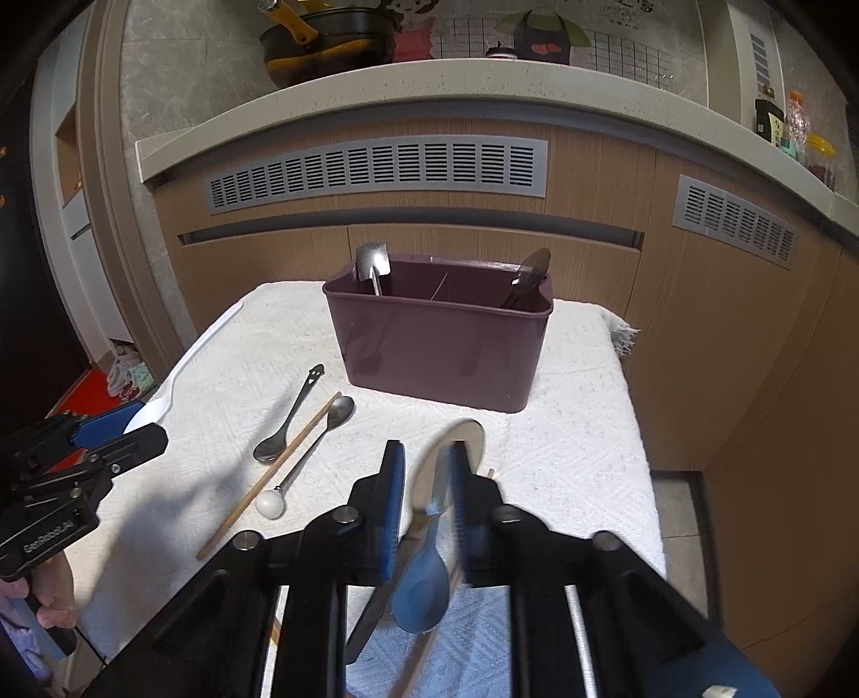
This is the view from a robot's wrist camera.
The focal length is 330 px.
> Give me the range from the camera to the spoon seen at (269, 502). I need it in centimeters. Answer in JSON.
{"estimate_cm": 21.4}
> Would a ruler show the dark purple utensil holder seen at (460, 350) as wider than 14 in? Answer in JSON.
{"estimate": false}
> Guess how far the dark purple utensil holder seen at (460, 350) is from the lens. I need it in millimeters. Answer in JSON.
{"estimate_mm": 258}
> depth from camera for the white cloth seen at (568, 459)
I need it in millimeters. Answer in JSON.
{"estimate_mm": 245}
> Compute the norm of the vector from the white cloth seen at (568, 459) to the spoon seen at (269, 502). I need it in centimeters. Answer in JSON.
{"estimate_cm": 23.7}
